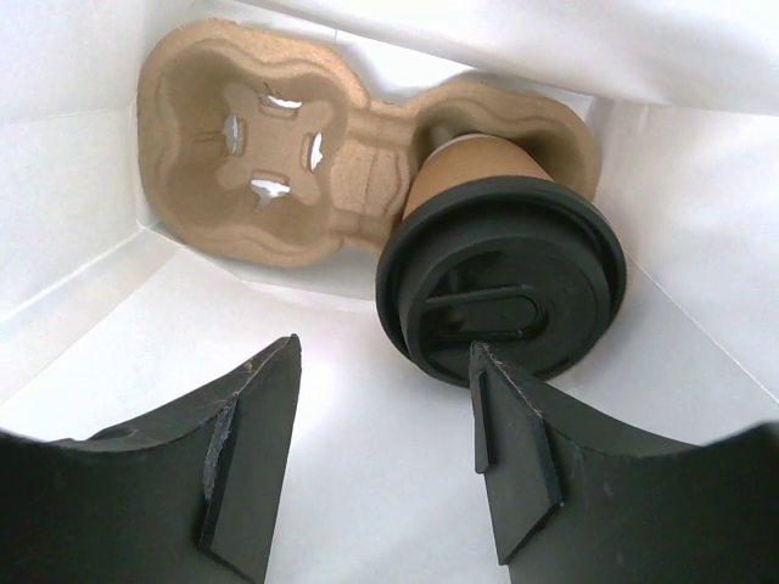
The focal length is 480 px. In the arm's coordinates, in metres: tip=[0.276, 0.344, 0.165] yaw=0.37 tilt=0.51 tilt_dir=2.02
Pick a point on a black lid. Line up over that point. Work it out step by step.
Black lid: at (506, 262)
Going straight down, the gripper lands at: (386, 319)
Error right in the image ≈ 0.039 m
Error up in the image ≈ 0.024 m
Image right, in the arm's axes = (cos(yaw), sin(yaw)) = (cos(0.37), sin(0.37)) = (0.932, 0.362)
Image up, in the arm's axes = (-sin(yaw), cos(yaw)) = (-0.362, 0.932)
Move = error right × image right + error up × image up = 0.039 × (0.932, 0.362) + 0.024 × (-0.362, 0.932) = (0.028, 0.036) m
Target = tip + move = (0.276, 0.344) + (0.028, 0.036) = (0.304, 0.380) m
Length of the move = √(0.028² + 0.036²) = 0.046 m
Lined up already (within 0.02 m)? 0.046 ≥ 0.02, so no
